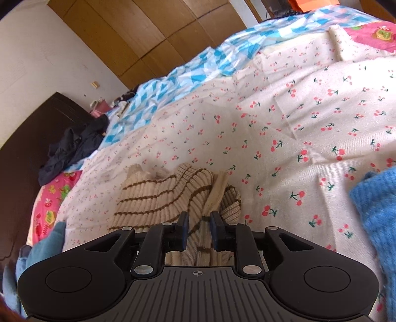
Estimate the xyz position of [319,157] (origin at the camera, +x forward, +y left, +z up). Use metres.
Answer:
(0.152, -0.117, 0.013)

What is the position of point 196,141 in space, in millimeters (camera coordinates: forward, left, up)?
(344, 5, 55)

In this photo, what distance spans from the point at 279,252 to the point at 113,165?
58.3 centimetres

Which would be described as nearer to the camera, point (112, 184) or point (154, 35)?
point (112, 184)

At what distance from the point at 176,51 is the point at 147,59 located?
37.1 centimetres

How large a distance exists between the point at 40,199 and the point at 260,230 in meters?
0.970

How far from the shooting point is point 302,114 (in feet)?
0.725

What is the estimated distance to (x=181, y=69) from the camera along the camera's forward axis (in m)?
0.900

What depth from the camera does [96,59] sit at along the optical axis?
1.825 metres

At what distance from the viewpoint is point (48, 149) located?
0.982 metres

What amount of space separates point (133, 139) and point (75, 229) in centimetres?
36.0

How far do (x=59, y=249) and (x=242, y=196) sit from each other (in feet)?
2.028

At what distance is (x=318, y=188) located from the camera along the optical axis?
14.0 centimetres

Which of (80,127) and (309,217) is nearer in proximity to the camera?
(309,217)

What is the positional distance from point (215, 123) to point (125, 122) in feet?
2.067

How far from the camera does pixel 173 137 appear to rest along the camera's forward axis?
1.339ft

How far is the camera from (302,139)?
19.2cm

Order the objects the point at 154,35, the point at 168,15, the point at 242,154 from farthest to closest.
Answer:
the point at 154,35
the point at 168,15
the point at 242,154

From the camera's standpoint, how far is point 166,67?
2.010 meters

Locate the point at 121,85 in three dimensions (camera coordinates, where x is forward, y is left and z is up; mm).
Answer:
(2170, 1042, 1155)

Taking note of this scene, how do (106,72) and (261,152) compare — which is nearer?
(261,152)

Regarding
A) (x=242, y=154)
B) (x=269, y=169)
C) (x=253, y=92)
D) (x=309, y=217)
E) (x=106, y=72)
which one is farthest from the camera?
(x=106, y=72)

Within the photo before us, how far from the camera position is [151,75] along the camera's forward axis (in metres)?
2.082
